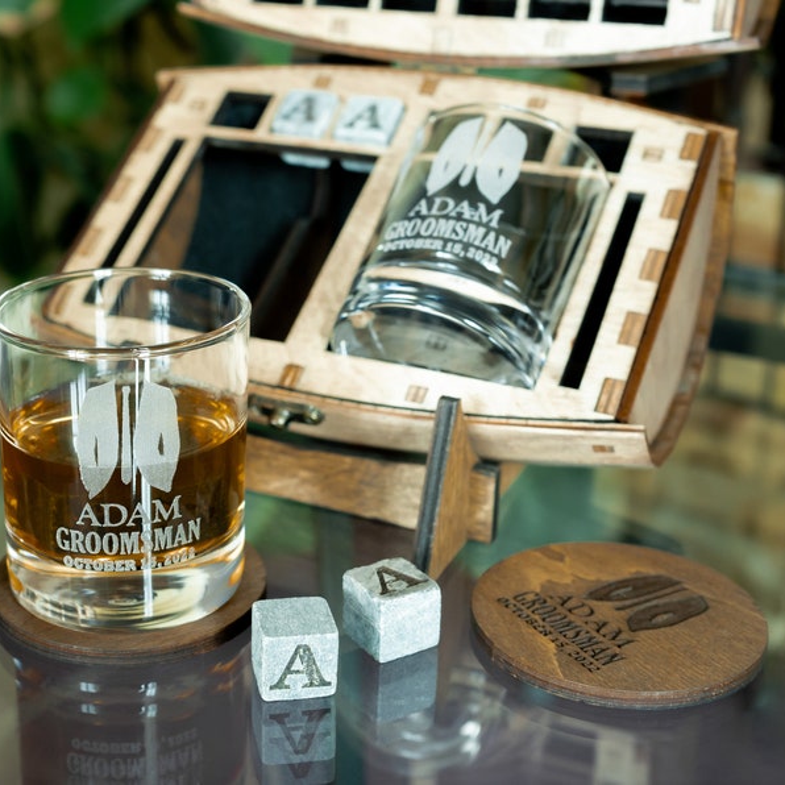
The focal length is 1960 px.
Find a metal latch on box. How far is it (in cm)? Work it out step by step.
Position in the image: (285, 411)
Opposite edges: (248, 405), (323, 419)
Apparent size = sqrt((323 - 248)^2 + (419 - 405)^2) = 76 px
True size: about 2.7 cm
Depth = focal length * true size / apparent size = 1960 * 2.7 / 76 = 69.6 cm
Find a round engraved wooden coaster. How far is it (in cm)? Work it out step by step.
Position in the image: (619, 624)
Opposite edges: (472, 603), (764, 646)
Apparent size = sqrt((764 - 472)^2 + (646 - 603)^2) = 295 px
True size: about 9.2 cm
Depth = focal length * true size / apparent size = 1960 * 9.2 / 295 = 61.1 cm
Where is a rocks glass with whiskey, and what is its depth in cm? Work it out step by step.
Position in the image: (121, 443)
Opposite edges: (119, 269), (124, 624)
Apparent size = sqrt((124 - 119)^2 + (624 - 269)^2) = 355 px
True size: about 10.8 cm
Depth = focal length * true size / apparent size = 1960 * 10.8 / 355 = 59.6 cm
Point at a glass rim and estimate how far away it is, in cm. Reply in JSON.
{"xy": [117, 349], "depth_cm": 57.1}
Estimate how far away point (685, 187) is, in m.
0.71
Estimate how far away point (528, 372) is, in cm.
67.1
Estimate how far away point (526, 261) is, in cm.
68.1
